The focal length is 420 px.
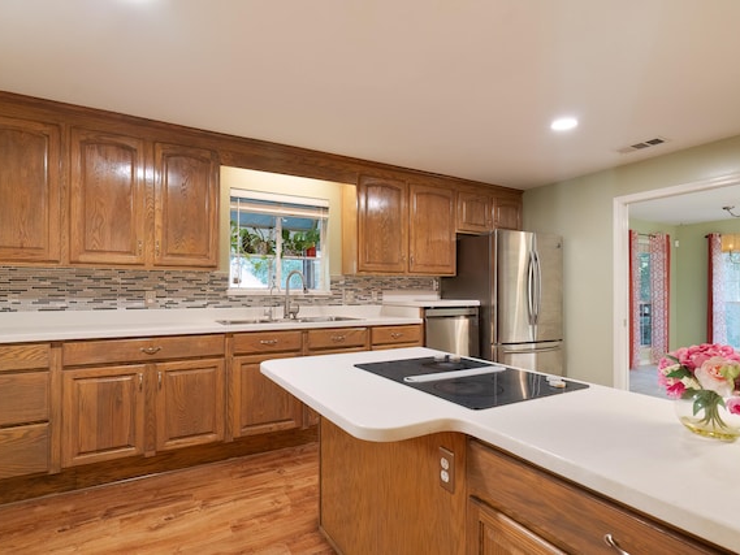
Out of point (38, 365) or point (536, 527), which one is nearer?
point (536, 527)

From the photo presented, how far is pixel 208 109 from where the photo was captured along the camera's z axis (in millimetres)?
2627

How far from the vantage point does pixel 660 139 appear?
3034 millimetres

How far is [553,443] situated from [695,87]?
2412 mm

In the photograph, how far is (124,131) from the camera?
2735 millimetres

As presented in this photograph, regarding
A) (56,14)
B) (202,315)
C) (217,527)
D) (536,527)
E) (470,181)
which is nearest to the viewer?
(536,527)

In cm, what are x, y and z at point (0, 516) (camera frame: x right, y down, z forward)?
(-190, 123, 219)

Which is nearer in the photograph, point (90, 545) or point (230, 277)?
point (90, 545)

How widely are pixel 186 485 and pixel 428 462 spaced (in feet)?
6.37

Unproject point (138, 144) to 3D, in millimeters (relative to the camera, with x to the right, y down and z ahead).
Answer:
(-1520, -872, 2787)

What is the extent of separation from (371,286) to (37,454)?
8.83 ft

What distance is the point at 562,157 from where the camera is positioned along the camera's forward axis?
3.50 metres

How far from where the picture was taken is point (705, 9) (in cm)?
164

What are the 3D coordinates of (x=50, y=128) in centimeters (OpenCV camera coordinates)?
(-192, -90, 255)

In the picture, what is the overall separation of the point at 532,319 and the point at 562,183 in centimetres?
144

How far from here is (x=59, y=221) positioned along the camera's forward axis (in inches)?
101

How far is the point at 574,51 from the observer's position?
1.93 meters

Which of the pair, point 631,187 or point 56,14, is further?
point 631,187

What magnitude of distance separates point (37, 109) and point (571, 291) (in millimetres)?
4438

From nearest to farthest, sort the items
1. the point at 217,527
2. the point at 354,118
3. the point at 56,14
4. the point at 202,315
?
the point at 56,14
the point at 217,527
the point at 354,118
the point at 202,315

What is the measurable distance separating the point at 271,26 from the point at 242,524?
232 centimetres

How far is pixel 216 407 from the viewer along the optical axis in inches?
110

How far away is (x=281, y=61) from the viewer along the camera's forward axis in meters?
2.07
